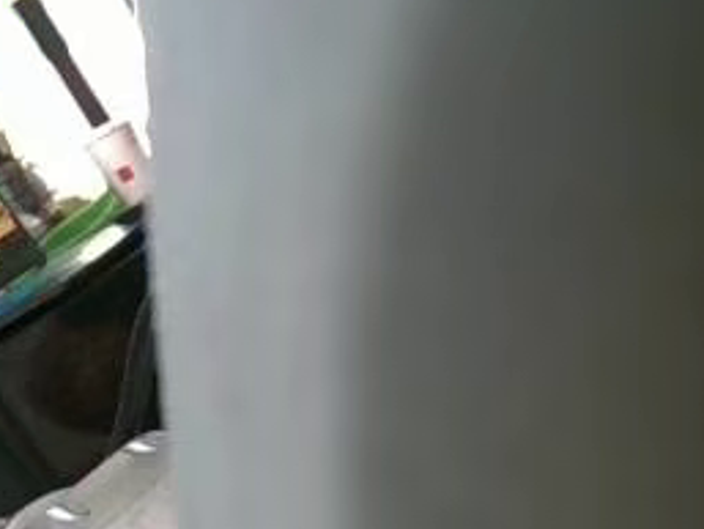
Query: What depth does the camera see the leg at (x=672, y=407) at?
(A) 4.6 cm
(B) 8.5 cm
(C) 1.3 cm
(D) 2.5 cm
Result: A
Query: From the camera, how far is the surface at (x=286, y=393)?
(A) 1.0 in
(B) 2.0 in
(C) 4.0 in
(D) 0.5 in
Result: B
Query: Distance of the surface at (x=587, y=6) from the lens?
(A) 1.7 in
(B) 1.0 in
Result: A
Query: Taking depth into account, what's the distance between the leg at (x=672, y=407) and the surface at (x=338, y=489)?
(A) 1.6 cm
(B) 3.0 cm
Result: A
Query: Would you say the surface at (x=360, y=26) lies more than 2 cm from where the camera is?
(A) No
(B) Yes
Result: B
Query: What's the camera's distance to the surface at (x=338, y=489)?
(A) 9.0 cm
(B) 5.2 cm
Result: B
